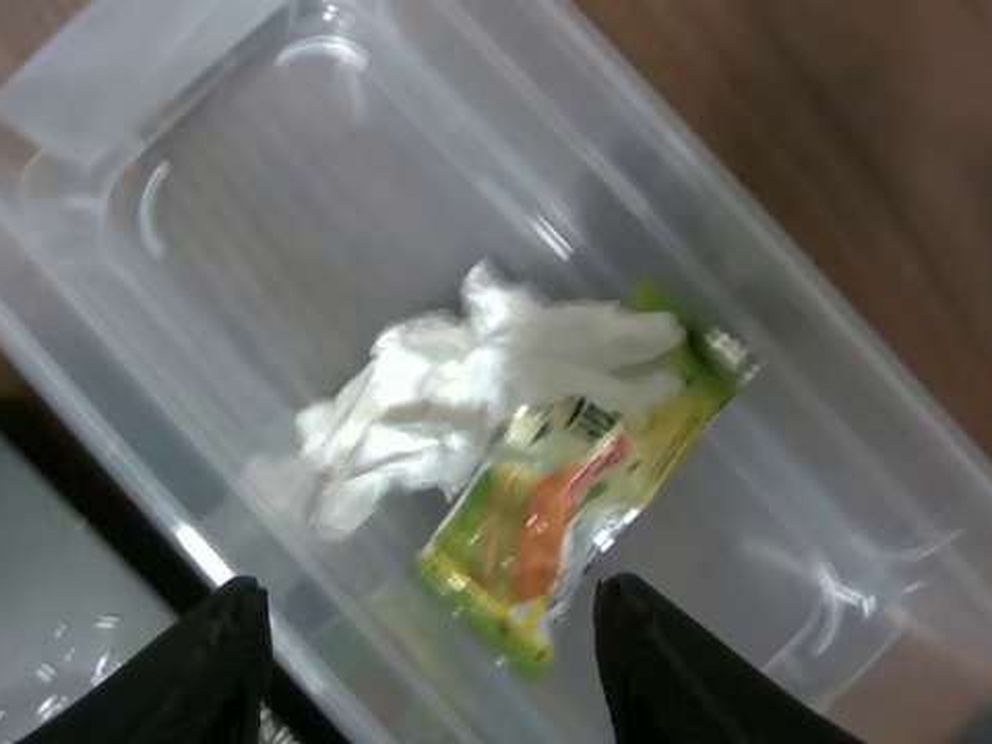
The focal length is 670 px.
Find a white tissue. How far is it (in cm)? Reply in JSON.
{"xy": [395, 437], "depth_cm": 20.8}
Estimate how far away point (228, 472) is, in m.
0.244
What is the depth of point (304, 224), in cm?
24.3
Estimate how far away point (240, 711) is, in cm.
8.4
